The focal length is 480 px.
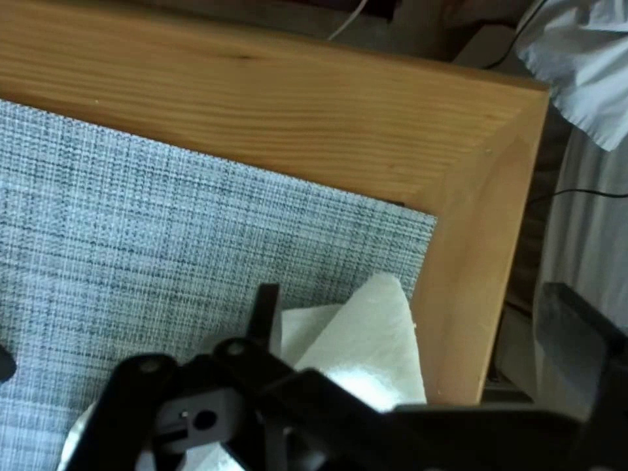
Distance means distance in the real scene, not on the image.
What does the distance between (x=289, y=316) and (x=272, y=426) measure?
0.648 ft

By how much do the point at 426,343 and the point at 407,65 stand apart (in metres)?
0.178

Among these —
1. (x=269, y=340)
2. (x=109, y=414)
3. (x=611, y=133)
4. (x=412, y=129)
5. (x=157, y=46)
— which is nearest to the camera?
(x=109, y=414)

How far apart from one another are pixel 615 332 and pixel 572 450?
0.063 meters

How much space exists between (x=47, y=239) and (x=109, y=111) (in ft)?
0.270

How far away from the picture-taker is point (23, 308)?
28.6 cm

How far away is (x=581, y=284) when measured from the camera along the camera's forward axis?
0.555m

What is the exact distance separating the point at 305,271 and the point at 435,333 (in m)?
0.099

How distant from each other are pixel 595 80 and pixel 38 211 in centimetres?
45.9

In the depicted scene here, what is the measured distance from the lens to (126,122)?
0.270 metres

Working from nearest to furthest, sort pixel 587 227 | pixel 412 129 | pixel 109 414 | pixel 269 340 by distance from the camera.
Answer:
pixel 109 414
pixel 269 340
pixel 412 129
pixel 587 227

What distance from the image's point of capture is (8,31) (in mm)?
253

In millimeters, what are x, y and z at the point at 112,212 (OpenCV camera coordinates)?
(-117, -13, 280)

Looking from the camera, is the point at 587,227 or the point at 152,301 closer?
the point at 152,301

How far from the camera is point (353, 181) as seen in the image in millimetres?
293

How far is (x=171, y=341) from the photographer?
30.1cm

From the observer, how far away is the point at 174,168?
10.96 inches

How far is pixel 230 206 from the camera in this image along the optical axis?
28.8 centimetres

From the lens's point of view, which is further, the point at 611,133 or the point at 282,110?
the point at 611,133

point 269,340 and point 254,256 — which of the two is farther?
point 254,256

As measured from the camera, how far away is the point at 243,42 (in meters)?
0.267

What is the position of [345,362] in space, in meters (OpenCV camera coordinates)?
(0.017, 0.069, 0.260)

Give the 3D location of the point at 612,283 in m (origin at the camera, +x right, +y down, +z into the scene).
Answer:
(0.326, 0.053, 0.518)
